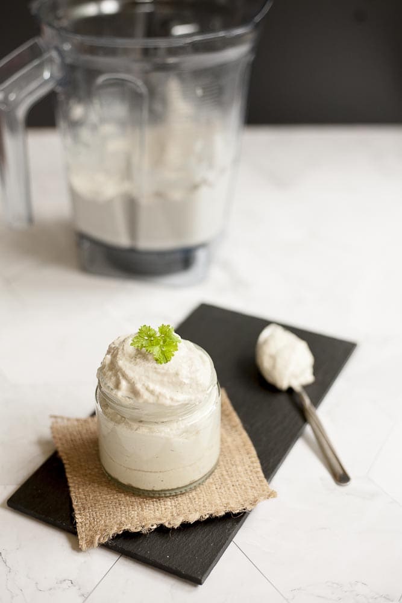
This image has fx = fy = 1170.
| the parsley sprig located at (157, 342)_width | 2.5 cm |
| the glass jar located at (158, 441) physical width | 6.7 cm |
| the swirl of cream on top located at (154, 375) distance to camera | 62.6 cm |
| the burlap cloth located at (155, 512) breadth | 11.0 cm |
| the metal spoon located at (295, 374) vs the glass jar located at (158, 441) nearer | the glass jar |
| the black slate board located at (256, 418) est. width | 12.2 cm |
